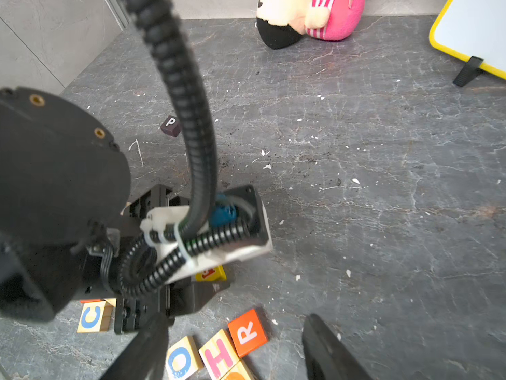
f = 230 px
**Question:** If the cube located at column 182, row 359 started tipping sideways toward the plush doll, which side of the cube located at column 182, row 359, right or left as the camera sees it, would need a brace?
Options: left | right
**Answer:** right

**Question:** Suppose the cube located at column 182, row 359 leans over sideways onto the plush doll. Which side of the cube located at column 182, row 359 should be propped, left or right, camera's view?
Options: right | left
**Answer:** right

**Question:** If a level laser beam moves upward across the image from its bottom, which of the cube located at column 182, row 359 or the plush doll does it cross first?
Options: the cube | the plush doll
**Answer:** the cube

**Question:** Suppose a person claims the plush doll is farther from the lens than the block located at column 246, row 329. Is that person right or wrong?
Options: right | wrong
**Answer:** right

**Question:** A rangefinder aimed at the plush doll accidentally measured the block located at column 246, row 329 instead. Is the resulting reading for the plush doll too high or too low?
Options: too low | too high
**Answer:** too low

